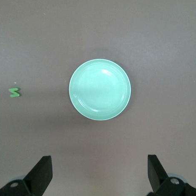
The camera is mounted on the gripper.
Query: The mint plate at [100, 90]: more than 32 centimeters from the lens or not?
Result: Yes.
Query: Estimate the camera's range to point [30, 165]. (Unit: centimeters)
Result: 62.1 centimeters or so.
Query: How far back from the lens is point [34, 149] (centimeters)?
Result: That's 60.7 centimeters.
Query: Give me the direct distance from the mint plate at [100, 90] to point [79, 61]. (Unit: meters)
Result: roughly 0.115 meters
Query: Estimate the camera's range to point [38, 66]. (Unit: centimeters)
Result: 55.4 centimeters, roughly.
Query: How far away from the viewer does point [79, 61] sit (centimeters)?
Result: I'd say 53.7 centimeters.
